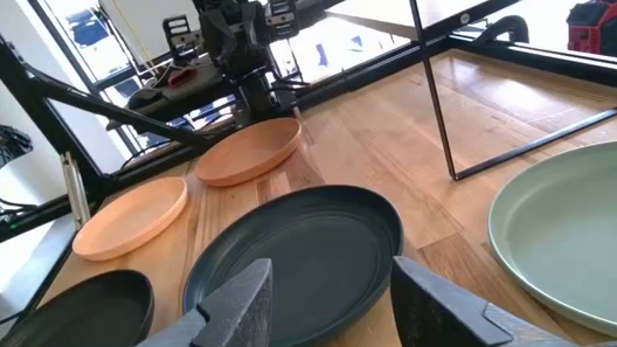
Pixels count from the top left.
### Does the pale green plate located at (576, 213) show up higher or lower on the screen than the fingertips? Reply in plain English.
In the photo, the pale green plate located at (576, 213) appears higher than the fingertips.

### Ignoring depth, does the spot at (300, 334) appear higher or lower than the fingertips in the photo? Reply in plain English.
The spot at (300, 334) is lower in the photo.

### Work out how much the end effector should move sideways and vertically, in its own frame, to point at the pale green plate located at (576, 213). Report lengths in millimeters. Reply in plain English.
Aligning the claw with the pale green plate located at (576, 213) in the gripper's own frame takes 200mm to the right and 47mm down.

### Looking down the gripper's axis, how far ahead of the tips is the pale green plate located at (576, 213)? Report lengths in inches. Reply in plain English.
The forward distance from the fingertips along the approach axis to the pale green plate located at (576, 213) is 6.7in.

